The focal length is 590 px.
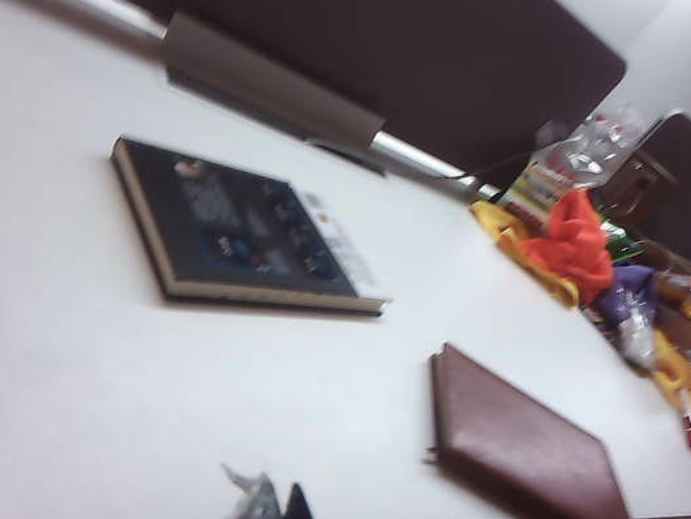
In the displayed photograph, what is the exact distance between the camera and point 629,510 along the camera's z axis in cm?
62.1

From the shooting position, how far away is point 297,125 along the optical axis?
88.8cm

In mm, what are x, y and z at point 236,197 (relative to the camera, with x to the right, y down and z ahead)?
(-104, -59, 565)

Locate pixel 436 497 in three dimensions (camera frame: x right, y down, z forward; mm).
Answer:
(70, 185, 460)

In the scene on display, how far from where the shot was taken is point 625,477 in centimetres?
66.8

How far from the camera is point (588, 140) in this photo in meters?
1.120

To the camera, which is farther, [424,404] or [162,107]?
[162,107]

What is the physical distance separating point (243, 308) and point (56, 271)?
0.146 meters

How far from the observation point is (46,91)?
552mm

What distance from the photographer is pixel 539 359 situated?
77.2cm

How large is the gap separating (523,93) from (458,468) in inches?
29.76

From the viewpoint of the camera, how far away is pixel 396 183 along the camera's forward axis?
96.1 cm

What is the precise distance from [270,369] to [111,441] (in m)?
0.143

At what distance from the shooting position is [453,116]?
1.046m

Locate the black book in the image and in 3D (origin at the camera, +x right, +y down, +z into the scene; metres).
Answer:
[247,228], at (-0.089, -0.028, 0.535)

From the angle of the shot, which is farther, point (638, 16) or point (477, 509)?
point (638, 16)

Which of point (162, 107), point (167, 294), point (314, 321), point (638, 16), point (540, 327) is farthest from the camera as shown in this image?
point (638, 16)

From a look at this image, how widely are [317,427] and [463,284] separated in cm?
41.9
